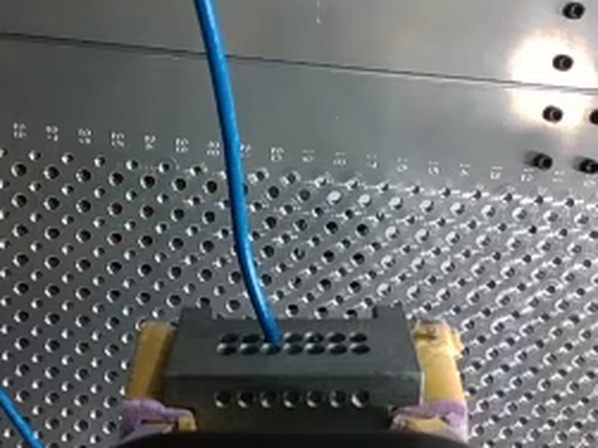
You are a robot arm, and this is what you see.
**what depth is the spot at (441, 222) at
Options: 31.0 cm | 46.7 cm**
46.7 cm

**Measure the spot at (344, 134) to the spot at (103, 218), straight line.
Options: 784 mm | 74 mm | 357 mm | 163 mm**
163 mm

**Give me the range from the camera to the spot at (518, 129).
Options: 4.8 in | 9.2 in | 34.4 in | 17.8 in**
17.8 in

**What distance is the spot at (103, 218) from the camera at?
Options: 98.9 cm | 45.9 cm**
45.9 cm

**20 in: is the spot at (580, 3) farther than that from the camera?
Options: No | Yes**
No

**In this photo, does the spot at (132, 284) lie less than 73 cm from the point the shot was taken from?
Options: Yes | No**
Yes

